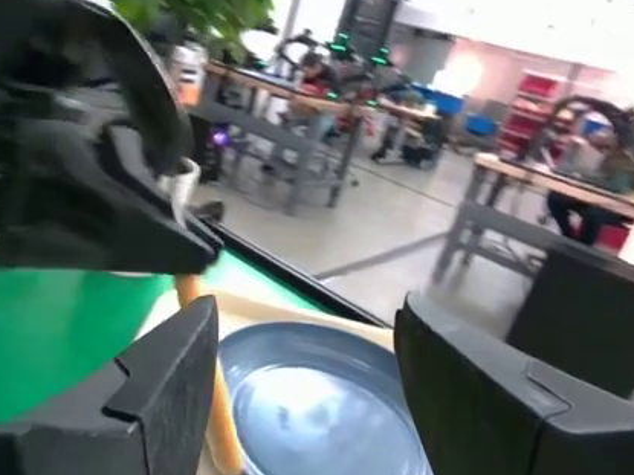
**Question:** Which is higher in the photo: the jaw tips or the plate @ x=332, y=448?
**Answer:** In the photo, the jaw tips appear higher than the plate @ x=332, y=448.

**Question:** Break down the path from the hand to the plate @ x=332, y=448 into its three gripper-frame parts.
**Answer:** Estimate: 1.5 inches to the right, 9.9 inches down and 9.0 inches forward.

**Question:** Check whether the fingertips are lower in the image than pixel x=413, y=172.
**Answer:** Yes.

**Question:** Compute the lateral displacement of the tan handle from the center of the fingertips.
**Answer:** Around 1.8 inches to the left.

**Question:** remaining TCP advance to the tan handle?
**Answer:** It's 3.3 inches.

